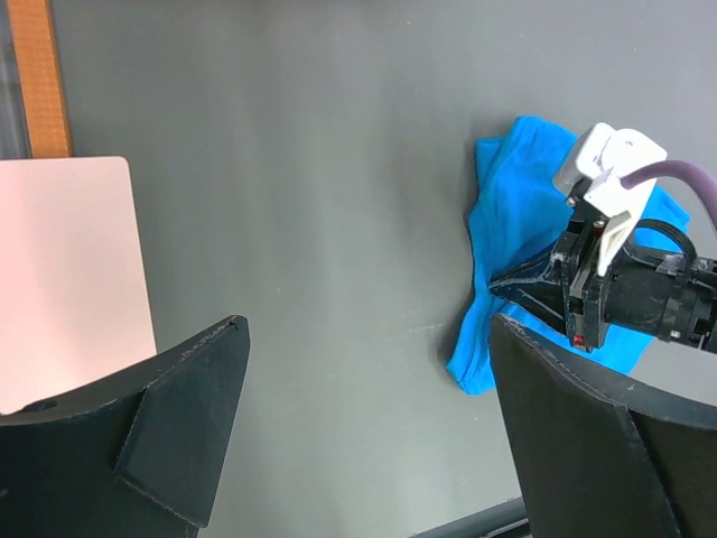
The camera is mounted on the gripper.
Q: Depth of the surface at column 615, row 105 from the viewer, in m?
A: ~0.430 metres
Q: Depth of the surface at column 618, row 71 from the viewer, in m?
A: ~0.429 metres
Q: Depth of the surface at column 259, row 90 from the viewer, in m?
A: ~0.327 metres
